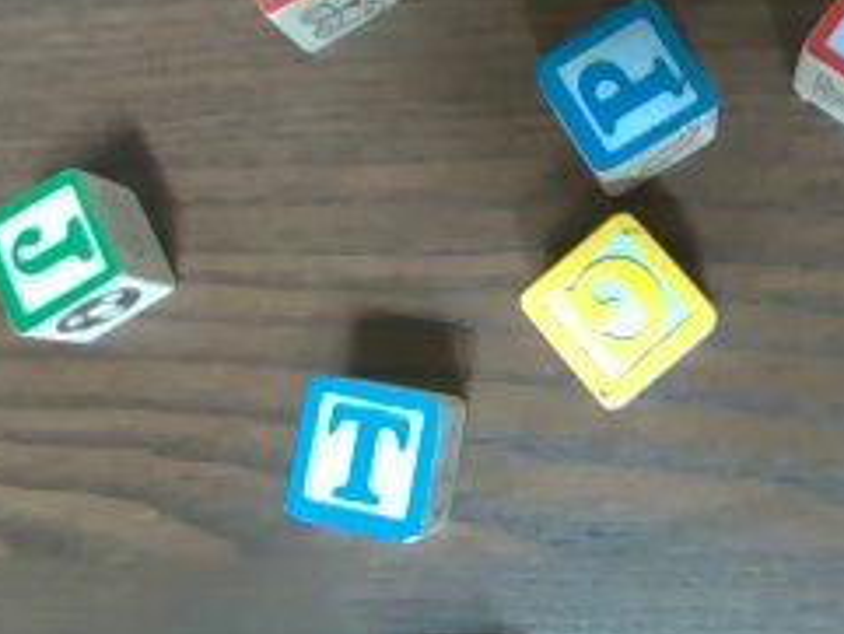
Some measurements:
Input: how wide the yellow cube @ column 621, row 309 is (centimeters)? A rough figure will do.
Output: I'd put it at 3 centimeters.
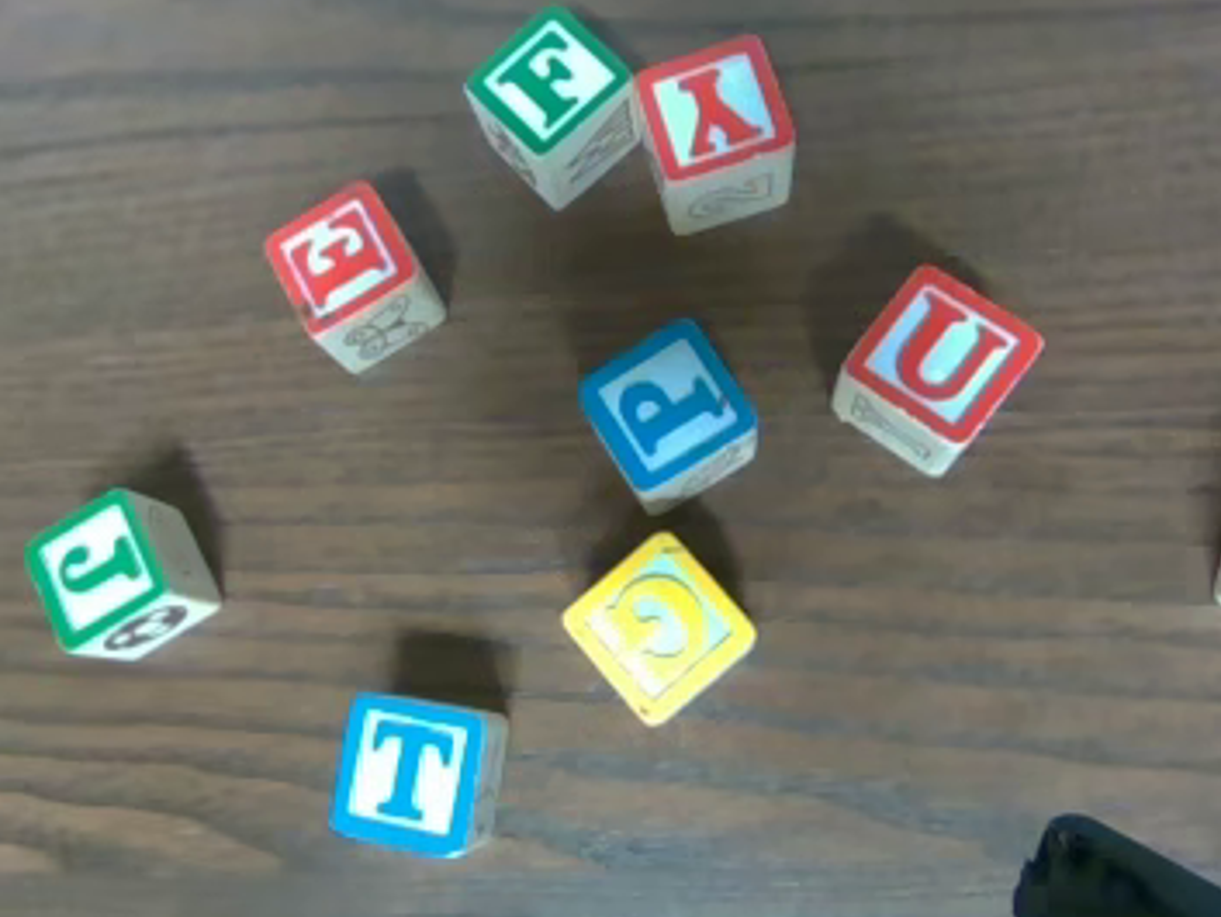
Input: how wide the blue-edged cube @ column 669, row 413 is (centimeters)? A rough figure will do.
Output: I'd put it at 3 centimeters.
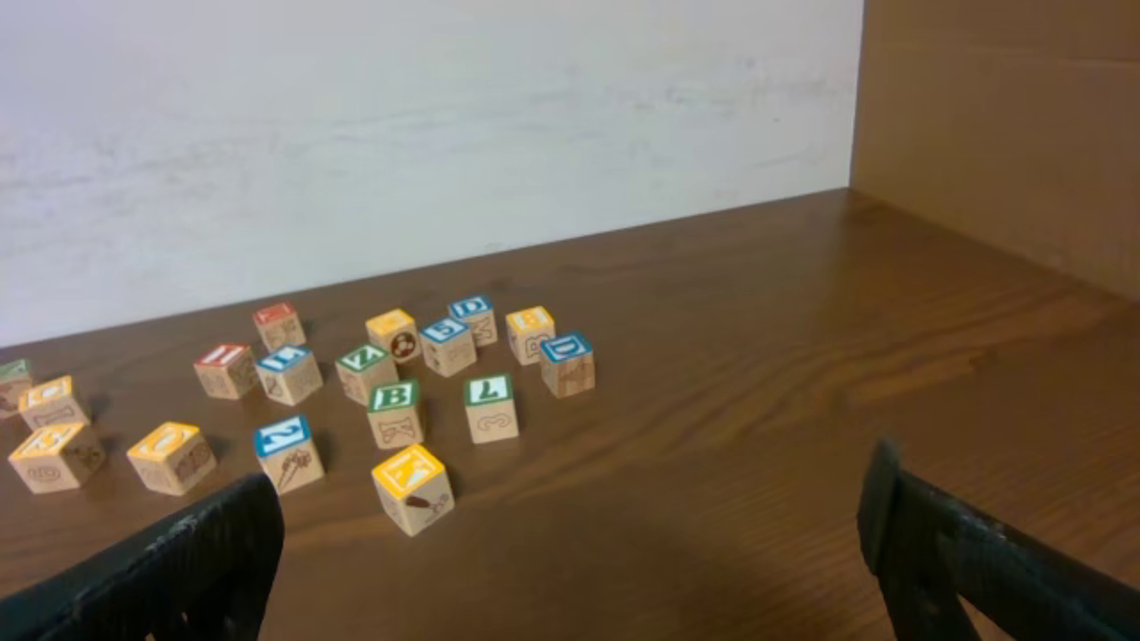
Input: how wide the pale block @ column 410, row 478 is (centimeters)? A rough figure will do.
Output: I'd put it at 4 centimeters.
